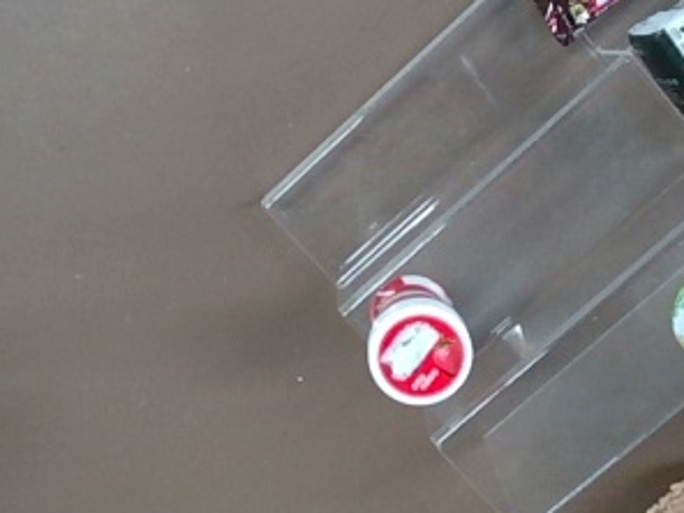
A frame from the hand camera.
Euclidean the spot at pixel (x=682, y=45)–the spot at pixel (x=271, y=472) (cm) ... 40.6
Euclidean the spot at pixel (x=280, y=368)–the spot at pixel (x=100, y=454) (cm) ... 14.6
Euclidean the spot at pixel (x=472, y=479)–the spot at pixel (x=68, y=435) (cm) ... 29.1
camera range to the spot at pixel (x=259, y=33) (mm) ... 606
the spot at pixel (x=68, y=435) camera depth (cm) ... 66.4
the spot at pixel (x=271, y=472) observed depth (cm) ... 66.3
